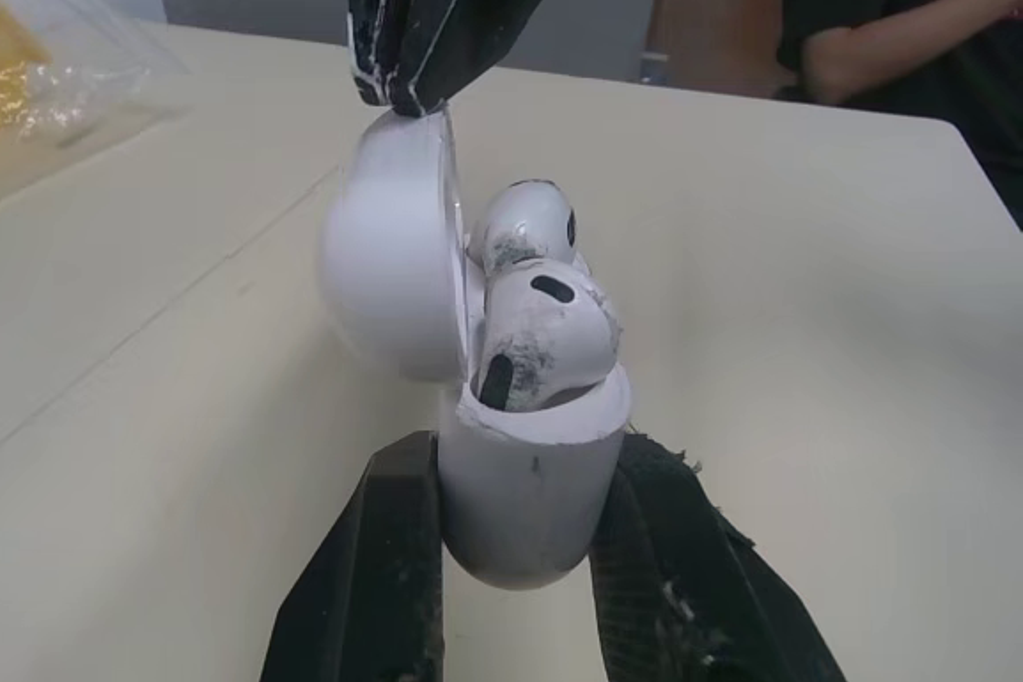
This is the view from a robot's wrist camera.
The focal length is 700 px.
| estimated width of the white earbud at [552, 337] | 0.013 m |
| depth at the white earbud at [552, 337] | 0.065 m |
